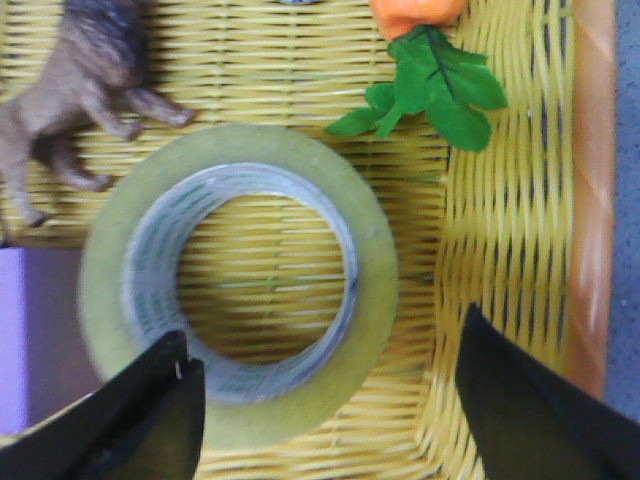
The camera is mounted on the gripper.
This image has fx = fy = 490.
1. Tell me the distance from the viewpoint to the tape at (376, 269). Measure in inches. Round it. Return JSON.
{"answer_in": 7}
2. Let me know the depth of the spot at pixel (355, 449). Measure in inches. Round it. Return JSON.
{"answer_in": 8}
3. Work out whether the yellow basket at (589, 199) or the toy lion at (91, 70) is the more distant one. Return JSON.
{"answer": "toy lion"}
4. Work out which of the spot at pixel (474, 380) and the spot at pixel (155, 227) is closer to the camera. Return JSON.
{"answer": "spot at pixel (474, 380)"}
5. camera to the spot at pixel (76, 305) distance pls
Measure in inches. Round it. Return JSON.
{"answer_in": 8}
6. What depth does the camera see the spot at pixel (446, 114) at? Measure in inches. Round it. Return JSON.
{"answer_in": 8}
